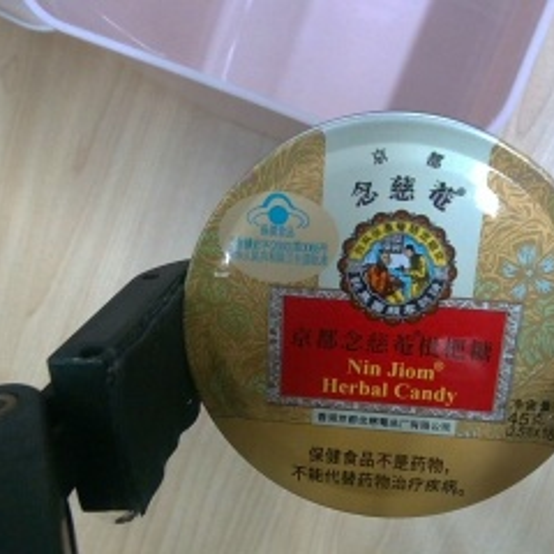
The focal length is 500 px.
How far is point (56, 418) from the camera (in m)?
0.07
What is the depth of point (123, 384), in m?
0.07
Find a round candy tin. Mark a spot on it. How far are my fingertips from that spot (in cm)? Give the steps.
Where the fingertips would meet: at (379, 310), depth ≈ 11.4 cm
Round candy tin: at (395, 308), depth ≈ 8.0 cm
Ahead = object depth - fingertip depth = 8.0 - 11.4 = -3.4 cm
Right of the fingertips ≈ 0.0 cm
Down from the fingertips ≈ -0.3 cm
Total distance = sqrt(ahead^2 + right^2 + down^2) = sqrt((-3.4)^2 + 0.0^2 + (-0.3)^2) = 3.4 cm
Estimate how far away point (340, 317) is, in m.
0.08
